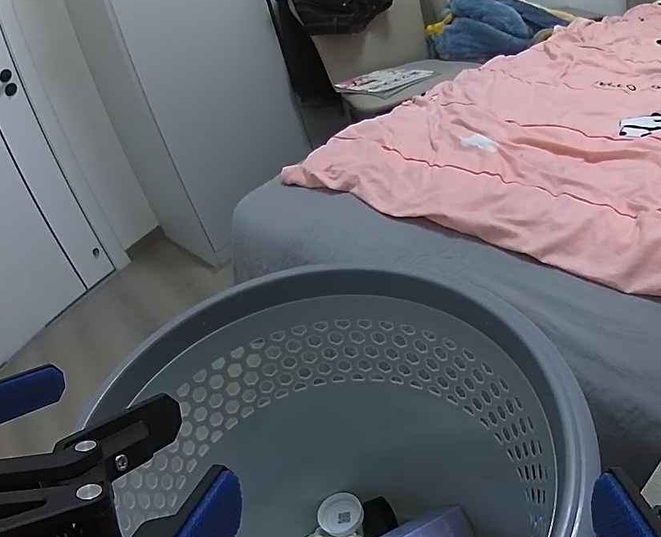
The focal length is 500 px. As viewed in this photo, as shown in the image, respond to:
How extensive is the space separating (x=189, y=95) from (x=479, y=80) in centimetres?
93.2

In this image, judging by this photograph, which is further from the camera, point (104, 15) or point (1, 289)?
point (1, 289)

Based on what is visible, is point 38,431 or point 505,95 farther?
point 38,431

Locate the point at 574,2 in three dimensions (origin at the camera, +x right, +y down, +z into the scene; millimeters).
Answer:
(1150, -1416, 2036)

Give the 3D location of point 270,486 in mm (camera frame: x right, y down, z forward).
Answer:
(-52, 169, 362)

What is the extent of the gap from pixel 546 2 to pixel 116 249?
7.930ft

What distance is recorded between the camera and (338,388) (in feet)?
1.114

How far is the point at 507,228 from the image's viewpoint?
0.525 metres

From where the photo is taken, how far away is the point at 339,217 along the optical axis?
0.716 meters

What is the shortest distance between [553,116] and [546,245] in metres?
0.360

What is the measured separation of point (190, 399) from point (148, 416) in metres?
0.154

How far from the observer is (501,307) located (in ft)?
0.760

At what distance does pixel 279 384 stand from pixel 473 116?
2.114 ft

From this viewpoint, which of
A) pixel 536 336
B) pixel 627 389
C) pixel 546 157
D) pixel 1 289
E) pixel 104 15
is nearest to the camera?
pixel 536 336

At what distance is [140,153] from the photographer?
68.68 inches

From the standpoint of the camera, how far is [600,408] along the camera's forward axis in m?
0.359

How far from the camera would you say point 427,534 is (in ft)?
1.090

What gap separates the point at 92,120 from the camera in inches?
70.77

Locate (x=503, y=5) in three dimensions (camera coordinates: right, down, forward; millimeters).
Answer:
(495, -847, 1324)

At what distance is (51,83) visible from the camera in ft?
5.362

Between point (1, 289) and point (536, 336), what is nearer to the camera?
point (536, 336)

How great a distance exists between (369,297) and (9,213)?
193.5 centimetres

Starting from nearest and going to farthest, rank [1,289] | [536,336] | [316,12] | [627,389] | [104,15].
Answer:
1. [536,336]
2. [627,389]
3. [104,15]
4. [316,12]
5. [1,289]
